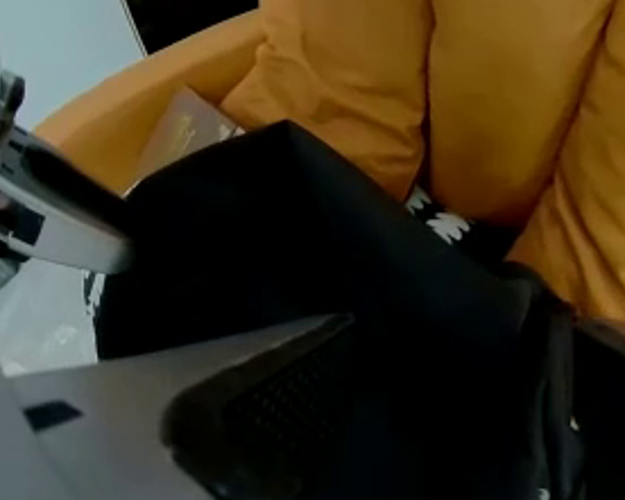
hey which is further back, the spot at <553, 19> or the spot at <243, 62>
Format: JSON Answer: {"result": "spot at <243, 62>"}
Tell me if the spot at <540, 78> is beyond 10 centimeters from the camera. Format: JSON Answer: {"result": true}
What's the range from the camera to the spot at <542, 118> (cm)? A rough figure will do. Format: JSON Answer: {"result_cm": 22}
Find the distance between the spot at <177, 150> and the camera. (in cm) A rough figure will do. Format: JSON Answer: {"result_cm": 48}
